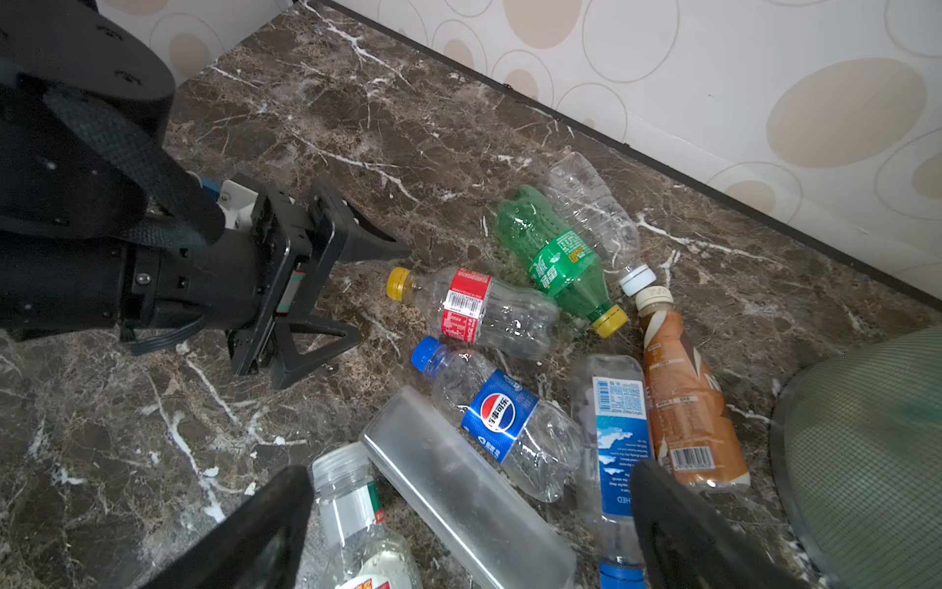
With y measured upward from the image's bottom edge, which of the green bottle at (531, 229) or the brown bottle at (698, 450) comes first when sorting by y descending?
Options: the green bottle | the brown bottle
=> the green bottle
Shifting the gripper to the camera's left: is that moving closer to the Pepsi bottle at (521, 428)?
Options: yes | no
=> no
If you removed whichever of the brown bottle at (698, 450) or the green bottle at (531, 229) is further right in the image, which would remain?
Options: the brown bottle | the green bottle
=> the green bottle
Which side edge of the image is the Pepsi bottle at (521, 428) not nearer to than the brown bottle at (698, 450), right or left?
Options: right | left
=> right
